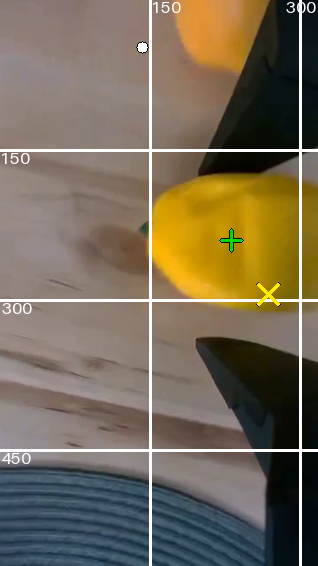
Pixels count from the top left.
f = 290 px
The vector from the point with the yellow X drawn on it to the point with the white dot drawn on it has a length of 4.5 in.
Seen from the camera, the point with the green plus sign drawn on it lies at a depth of 3.4 in.
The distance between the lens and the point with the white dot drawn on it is 4.6 in.
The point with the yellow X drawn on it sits 3.4 in from the camera.
